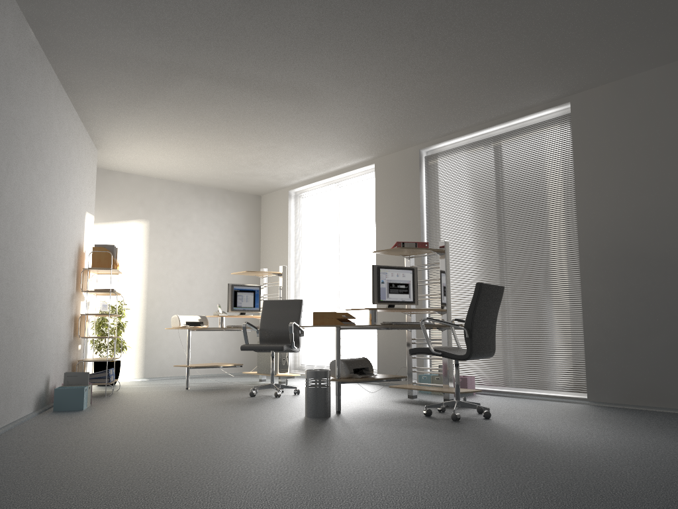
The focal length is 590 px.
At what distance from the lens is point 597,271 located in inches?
216

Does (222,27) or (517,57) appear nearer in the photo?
(222,27)

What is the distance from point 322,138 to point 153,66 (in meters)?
2.43

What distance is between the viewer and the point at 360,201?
819cm

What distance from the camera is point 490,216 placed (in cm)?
652

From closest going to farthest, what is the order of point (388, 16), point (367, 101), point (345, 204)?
point (388, 16) < point (367, 101) < point (345, 204)

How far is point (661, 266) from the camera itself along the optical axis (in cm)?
506

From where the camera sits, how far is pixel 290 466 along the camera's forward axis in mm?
2983

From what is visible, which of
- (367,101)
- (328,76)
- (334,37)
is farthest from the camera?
(367,101)

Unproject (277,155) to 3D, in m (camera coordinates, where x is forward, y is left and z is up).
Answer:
(7.77, 0.81, 1.31)

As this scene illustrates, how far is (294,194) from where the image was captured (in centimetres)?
953

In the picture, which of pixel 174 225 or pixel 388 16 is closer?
pixel 388 16

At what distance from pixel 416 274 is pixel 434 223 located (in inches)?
58.4

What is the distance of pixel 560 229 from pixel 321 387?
2.95m

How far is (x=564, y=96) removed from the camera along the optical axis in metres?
5.85

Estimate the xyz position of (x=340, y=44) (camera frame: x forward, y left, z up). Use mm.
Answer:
(4779, -13, 1706)

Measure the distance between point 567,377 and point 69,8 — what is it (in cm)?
531

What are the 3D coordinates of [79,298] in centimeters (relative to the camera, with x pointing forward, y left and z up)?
(661, 293, -50)

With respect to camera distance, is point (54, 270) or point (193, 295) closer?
point (54, 270)

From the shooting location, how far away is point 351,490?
8.30ft

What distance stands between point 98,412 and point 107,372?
162 cm

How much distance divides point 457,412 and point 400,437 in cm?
129

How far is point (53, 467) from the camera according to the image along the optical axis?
2.98 metres
